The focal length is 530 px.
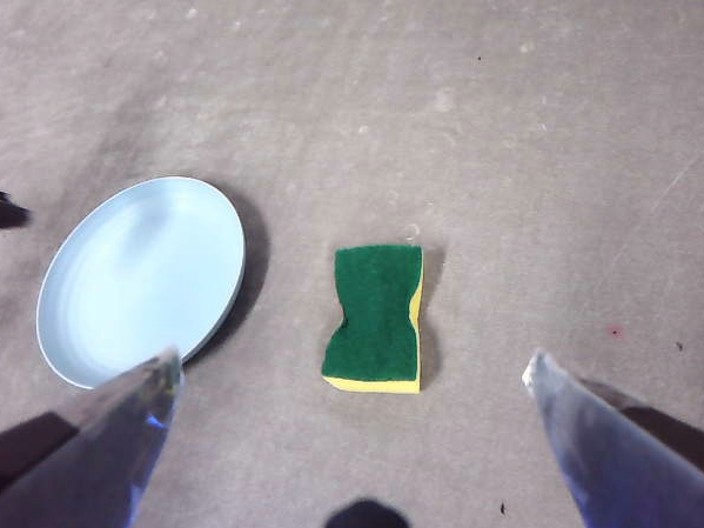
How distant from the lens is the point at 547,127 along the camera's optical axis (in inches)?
16.88

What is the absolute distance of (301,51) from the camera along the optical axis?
56.5cm

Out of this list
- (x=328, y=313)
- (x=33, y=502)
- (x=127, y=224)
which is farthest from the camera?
(x=127, y=224)

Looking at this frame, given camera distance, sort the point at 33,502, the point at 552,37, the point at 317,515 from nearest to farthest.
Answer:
the point at 33,502, the point at 317,515, the point at 552,37

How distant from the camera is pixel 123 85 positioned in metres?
0.64

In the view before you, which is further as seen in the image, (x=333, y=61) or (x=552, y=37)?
(x=333, y=61)

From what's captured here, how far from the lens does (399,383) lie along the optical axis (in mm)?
348

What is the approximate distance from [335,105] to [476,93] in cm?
13.5

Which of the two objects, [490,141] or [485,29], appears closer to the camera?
[490,141]

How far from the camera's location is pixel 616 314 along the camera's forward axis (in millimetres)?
349

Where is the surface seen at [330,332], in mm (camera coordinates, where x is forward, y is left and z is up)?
(410, 16, -53)

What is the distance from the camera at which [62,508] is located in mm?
87

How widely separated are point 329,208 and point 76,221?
280mm

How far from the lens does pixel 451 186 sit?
17.05 inches

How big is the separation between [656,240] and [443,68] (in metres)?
0.24

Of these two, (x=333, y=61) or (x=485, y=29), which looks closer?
(x=485, y=29)

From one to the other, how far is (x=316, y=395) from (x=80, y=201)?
353mm

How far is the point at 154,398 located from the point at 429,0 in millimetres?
532

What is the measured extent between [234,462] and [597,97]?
399 millimetres

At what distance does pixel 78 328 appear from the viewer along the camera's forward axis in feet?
1.54

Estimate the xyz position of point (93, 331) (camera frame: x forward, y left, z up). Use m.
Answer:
(0.468, 0.226, -0.059)

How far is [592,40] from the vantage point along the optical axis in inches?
17.83

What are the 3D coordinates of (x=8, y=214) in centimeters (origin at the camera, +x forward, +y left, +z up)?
(40.5, 25.9, 3.7)
